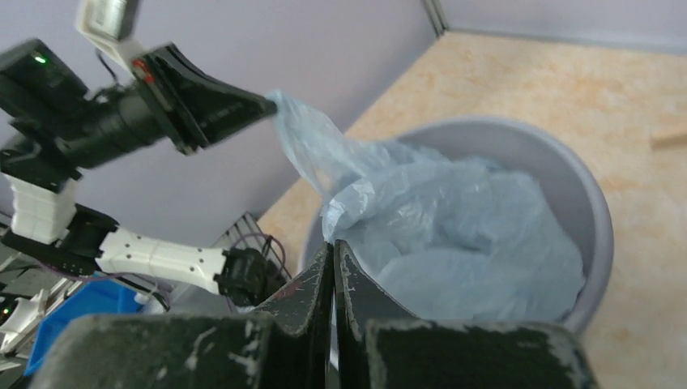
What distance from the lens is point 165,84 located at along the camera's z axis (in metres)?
0.321

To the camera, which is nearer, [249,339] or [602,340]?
[249,339]

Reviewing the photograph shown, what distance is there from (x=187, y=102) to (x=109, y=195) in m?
0.533

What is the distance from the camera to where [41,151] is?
0.346m

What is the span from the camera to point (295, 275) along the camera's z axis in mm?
709

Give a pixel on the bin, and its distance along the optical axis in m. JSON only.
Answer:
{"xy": [592, 211], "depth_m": 0.227}

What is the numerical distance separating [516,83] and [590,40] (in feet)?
0.480

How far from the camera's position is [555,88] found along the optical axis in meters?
0.625

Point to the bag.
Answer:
(454, 235)

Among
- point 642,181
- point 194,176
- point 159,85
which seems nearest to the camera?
point 159,85

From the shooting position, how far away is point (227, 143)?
2.683 feet

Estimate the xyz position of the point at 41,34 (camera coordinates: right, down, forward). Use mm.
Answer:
(-502, -270, 576)

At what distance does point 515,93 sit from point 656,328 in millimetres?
450

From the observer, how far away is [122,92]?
0.332m

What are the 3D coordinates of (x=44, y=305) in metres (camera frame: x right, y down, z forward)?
(-1.009, 0.367, 1.166)

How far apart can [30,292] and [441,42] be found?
5.131 ft

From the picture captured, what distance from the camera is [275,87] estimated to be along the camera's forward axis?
81.8cm

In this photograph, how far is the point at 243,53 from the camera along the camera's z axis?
74.9 cm

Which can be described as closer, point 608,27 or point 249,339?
point 249,339
